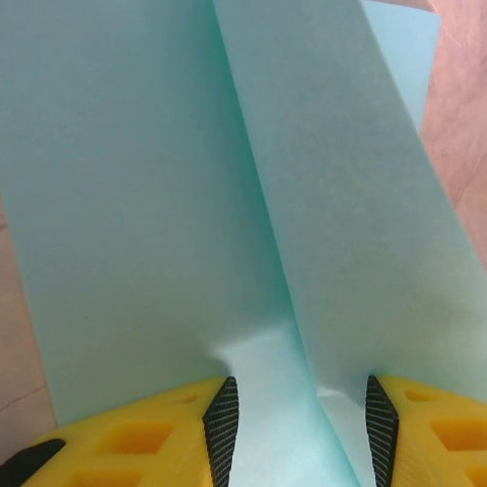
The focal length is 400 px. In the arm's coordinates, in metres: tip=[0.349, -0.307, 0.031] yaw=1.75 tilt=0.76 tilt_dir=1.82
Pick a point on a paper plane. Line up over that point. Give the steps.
Paper plane: at (181, 203)
Spot straight below the gripper: (268, 371)
Gap right in the picture ≈ -0.018 m
Gap up in the picture ≈ 0.048 m
Picture right, in the arm's axes = (cos(yaw), sin(yaw)) = (cos(1.75), sin(1.75)) = (-0.178, 0.984)
Picture up, in the arm's axes = (-sin(yaw), cos(yaw)) = (-0.984, -0.178)
Move = gap right × picture right + gap up × picture up = -0.018 × (-0.178, 0.984) + 0.048 × (-0.984, -0.178) = (-0.044, -0.026) m
New position = tip + move = (0.349, -0.307) + (-0.044, -0.026) = (0.305, -0.333) m
Length of the move = √((-0.044)² + (-0.026)²) = 0.051 m
Lined up before the move (within 0.02 m)? 0.051 ≥ 0.02, so no
